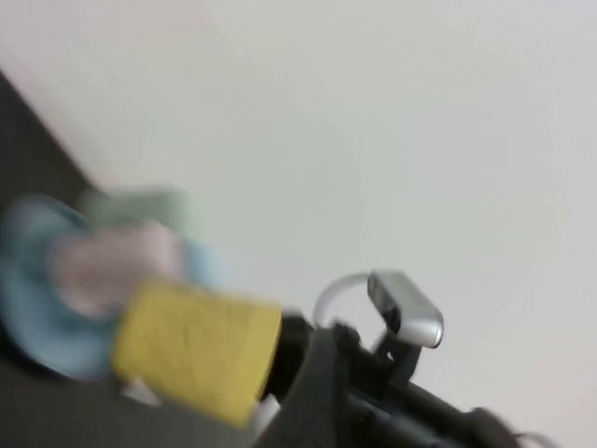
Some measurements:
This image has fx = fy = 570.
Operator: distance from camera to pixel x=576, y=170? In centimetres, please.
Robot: Depth: 74.4 centimetres.
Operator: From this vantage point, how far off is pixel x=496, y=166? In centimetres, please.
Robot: 73.5 centimetres.
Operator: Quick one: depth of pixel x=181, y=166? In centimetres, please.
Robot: About 72.8 centimetres.
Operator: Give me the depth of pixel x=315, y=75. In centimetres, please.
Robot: Close to 65.5 centimetres.
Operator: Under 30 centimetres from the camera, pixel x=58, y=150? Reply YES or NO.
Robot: NO
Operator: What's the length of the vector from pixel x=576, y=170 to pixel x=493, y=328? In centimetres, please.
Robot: I'd say 30.4 centimetres.
